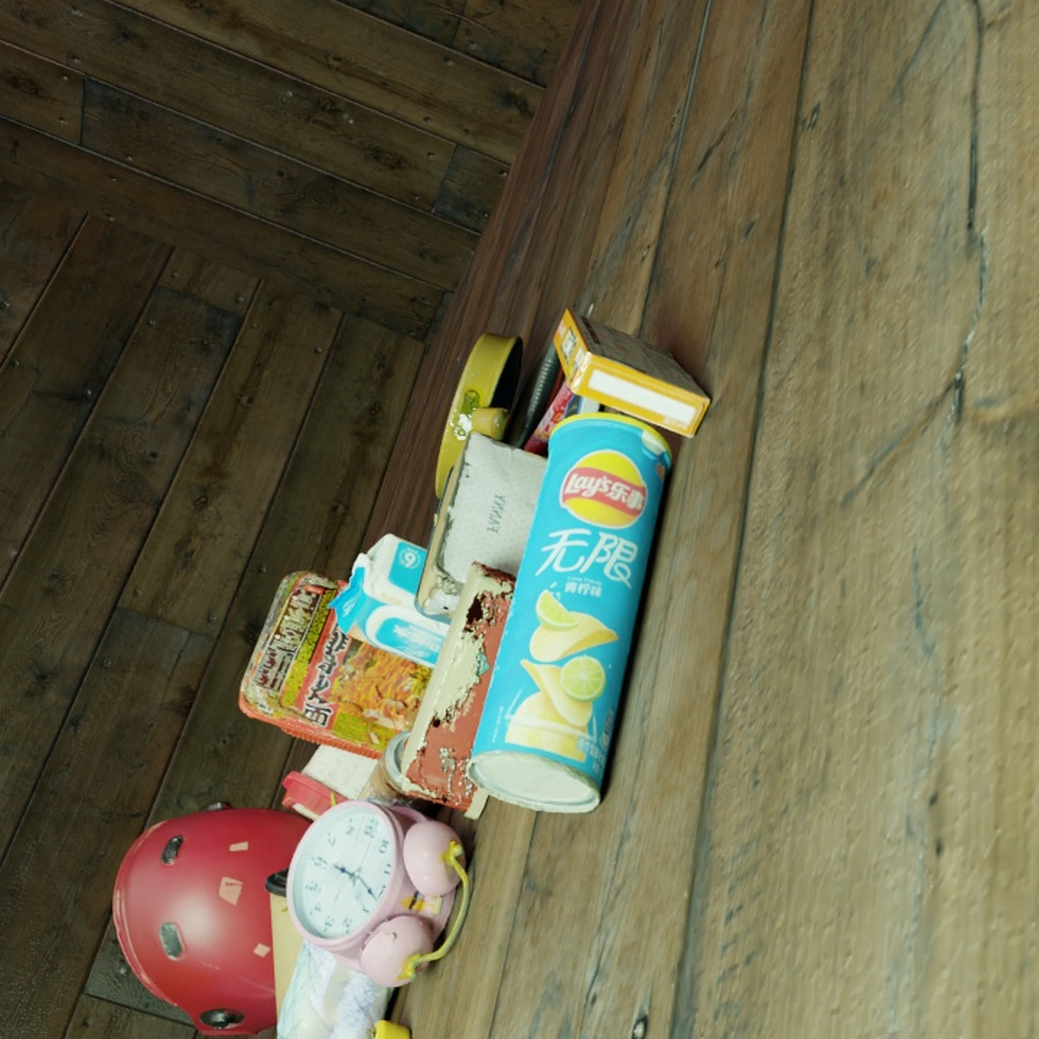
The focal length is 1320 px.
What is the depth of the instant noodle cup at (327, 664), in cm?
120.8
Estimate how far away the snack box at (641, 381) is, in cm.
79.6
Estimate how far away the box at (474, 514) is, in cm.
106.8
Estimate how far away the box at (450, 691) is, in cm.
94.6
